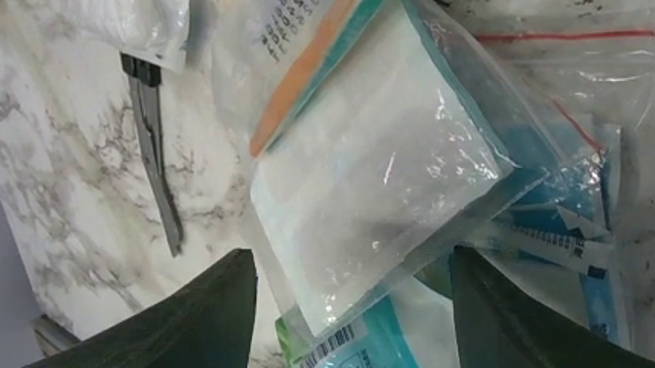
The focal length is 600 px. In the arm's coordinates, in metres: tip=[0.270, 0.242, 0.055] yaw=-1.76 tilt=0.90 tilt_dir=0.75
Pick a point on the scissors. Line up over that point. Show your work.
Scissors: pixel (144, 74)
Where the gripper would land: (371, 253)
Offset right in the image ~ -0.173 m
Offset up in the image ~ 0.018 m
Image right, in the arm's axes = (cos(yaw), sin(yaw)) = (cos(-1.76), sin(-1.76)) = (-0.188, -0.982)
Image up, in the arm's axes = (-sin(yaw), cos(yaw)) = (0.982, -0.188)
Move = offset right * image right + offset up * image up = -0.173 * (-0.188, -0.982) + 0.018 * (0.982, -0.188) = (0.050, 0.167) m
Target = tip + move = (0.270, 0.242) + (0.050, 0.167) = (0.320, 0.409) m
Distance to move = sqrt(0.050**2 + 0.167**2) = 0.174 m
Lined up already (within 0.02 m)? 0.174 >= 0.02, so no
